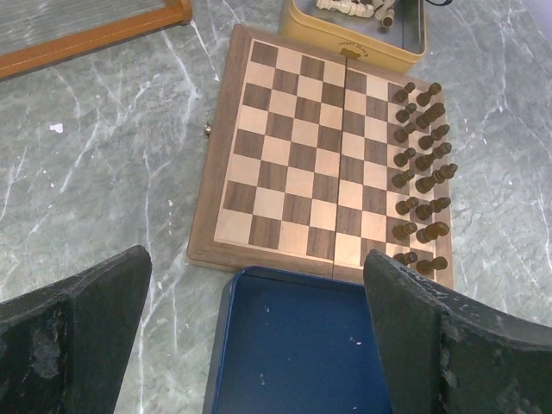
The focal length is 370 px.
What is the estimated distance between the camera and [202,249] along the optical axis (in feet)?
1.133

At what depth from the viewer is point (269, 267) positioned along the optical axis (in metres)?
0.328

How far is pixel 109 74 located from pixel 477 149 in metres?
0.482

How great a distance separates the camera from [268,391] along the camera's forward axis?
0.343 m

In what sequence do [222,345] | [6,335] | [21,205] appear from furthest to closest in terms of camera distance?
[21,205] → [222,345] → [6,335]

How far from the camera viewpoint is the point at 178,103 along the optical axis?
41.5 centimetres

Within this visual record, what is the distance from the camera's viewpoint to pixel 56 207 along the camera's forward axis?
345mm

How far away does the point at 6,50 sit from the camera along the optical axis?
1.241 ft

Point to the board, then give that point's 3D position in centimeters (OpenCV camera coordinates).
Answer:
[294, 155], at (2.0, -5.6, 40.5)

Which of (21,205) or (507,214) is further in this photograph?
(507,214)

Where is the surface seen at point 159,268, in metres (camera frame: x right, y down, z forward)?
(-0.112, 0.059, 0.353)

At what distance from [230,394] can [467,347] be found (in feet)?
1.005

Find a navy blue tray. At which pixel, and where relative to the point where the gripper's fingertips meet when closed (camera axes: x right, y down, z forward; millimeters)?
(294, 345), offset (26, 117, 214)

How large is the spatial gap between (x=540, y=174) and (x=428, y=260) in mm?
279

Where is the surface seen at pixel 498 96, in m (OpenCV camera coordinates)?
(0.339, -0.169, 0.570)

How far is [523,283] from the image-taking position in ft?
1.531

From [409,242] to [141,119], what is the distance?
320 mm

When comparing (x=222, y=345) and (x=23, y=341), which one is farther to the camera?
(x=222, y=345)

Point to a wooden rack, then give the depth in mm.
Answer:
(35, 53), 371 mm

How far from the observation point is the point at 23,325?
0.073 meters
